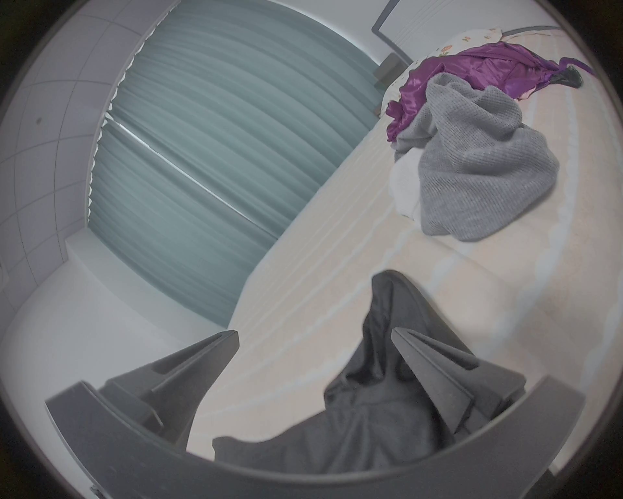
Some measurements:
Q1. What's the distance to the spot at pixel (x=312, y=108) from the camera position? Use a full sentence.
A1. Measured from the camera, the spot at pixel (x=312, y=108) is 101.4 cm away.

Q2. Which object has the greater depth, the spot at pixel (x=397, y=178) or the spot at pixel (x=263, y=254)? Use a full sentence.
A2. Between the spot at pixel (x=263, y=254) and the spot at pixel (x=397, y=178), the one that lies farther from the camera is the spot at pixel (x=263, y=254).

Q3. whats closer to the camera the spot at pixel (x=208, y=255) or the spot at pixel (x=199, y=129)
Use a full sentence.
A3. Looking at the spot at pixel (x=208, y=255) and the spot at pixel (x=199, y=129), the camera sits closer to the spot at pixel (x=199, y=129).

Q4. The spot at pixel (x=192, y=198) nearer to the lens than the spot at pixel (x=419, y=240)? Answer yes or no.
A4. no

